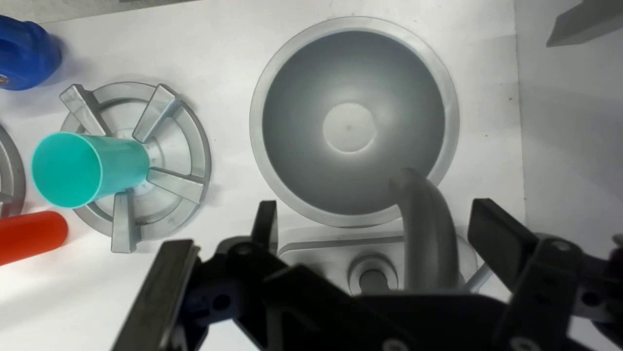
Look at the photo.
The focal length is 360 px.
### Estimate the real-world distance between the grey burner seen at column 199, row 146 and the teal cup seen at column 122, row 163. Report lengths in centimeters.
about 5.8 centimeters

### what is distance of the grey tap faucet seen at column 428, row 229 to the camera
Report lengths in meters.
about 0.128 meters

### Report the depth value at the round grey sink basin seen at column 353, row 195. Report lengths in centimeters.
about 29.2 centimeters

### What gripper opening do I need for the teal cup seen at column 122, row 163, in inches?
about 1.8 inches

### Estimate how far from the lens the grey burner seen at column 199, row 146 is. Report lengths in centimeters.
about 28.5 centimeters

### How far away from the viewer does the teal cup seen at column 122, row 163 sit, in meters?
about 0.248 meters

